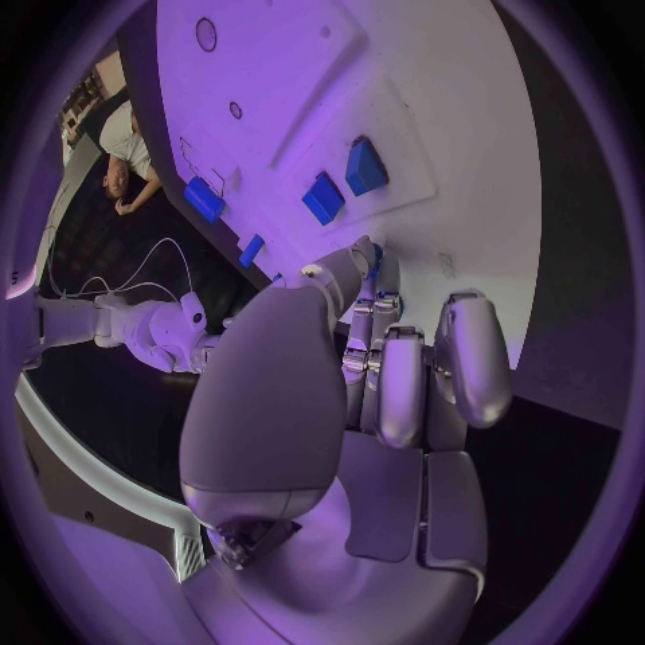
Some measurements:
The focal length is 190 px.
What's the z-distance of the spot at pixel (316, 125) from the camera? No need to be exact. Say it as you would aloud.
Eight centimetres
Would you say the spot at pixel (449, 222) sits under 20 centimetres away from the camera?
Yes
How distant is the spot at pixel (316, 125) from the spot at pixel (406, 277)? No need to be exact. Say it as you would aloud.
Eleven centimetres
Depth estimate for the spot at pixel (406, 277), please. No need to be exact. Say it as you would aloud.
Fourteen centimetres
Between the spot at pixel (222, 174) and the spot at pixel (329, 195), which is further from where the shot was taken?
The spot at pixel (222, 174)
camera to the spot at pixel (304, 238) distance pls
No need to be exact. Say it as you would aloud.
Nineteen centimetres
